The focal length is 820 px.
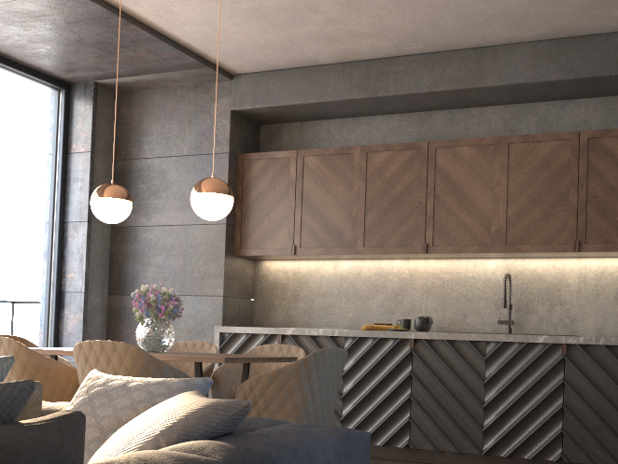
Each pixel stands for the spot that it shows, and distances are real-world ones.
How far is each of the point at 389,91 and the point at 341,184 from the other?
82cm

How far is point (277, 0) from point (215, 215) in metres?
1.71

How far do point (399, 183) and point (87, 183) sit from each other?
8.84ft

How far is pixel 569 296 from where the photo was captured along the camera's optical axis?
6058 millimetres

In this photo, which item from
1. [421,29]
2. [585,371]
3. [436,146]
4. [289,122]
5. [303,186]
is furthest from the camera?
[289,122]

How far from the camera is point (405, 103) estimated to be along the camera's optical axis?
21.6 feet

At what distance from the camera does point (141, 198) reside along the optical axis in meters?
7.36

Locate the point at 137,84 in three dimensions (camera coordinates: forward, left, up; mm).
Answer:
(7342, 1462, 1252)

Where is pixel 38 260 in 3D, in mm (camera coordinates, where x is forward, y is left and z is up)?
(7047, 2251, -244)

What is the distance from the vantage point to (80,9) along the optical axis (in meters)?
5.75

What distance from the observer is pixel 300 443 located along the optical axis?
90.5 inches

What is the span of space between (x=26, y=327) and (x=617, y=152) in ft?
15.8

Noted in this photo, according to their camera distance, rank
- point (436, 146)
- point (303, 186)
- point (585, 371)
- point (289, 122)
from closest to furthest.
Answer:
1. point (585, 371)
2. point (436, 146)
3. point (303, 186)
4. point (289, 122)

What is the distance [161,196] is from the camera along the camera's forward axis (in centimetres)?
726

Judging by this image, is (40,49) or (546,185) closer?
(546,185)

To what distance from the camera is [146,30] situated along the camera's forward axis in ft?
20.0

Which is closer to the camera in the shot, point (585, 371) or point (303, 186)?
point (585, 371)

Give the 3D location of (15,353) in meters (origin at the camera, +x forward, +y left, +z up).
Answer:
(4.04, 1.42, -0.59)

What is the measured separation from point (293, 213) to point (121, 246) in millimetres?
1648

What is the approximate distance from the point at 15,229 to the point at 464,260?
3.62 meters

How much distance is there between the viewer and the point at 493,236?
19.8 ft

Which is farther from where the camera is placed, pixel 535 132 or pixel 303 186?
pixel 303 186

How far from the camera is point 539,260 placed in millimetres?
6199
